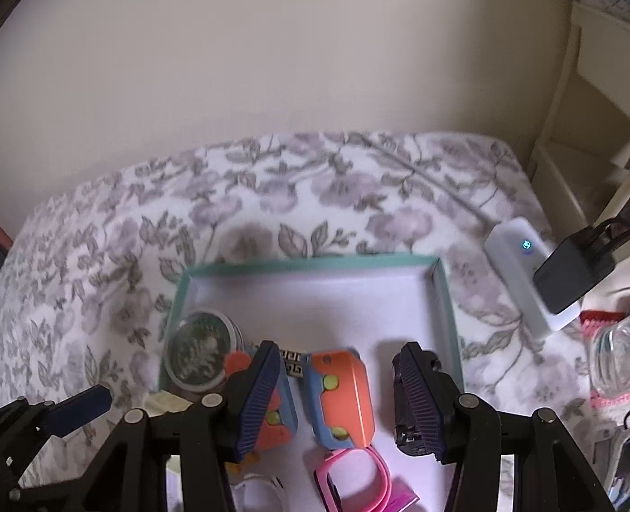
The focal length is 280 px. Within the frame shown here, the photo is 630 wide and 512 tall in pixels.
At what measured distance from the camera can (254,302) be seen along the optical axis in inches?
9.61

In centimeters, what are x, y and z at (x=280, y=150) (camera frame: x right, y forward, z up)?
(-5.0, 37.3, 14.8)

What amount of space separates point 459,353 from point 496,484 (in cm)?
14.4

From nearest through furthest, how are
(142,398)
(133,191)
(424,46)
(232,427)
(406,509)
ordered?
(232,427), (406,509), (142,398), (424,46), (133,191)

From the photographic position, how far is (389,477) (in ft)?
0.450

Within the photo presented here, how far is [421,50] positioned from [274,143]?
9.88 inches

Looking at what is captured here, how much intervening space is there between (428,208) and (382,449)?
234 mm

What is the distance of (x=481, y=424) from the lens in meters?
0.056

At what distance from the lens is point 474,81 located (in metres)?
0.300

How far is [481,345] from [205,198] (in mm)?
349

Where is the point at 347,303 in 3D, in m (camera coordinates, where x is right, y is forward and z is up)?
(0.027, 0.231, -0.040)

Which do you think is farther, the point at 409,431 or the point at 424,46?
the point at 424,46

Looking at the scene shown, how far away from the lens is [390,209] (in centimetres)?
28.4

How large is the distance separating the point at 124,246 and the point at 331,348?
312 mm

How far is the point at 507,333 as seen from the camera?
0.630 ft

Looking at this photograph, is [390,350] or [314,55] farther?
[314,55]

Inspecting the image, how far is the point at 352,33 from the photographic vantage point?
0.282 metres

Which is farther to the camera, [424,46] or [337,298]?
[424,46]

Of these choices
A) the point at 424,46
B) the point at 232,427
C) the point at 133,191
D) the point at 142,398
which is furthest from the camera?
the point at 133,191

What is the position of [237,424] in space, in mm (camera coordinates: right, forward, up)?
(-23, 67, -47)

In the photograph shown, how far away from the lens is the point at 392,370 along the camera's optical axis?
0.194m

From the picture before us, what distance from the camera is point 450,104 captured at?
1.112 feet

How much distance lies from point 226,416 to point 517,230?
0.272 m
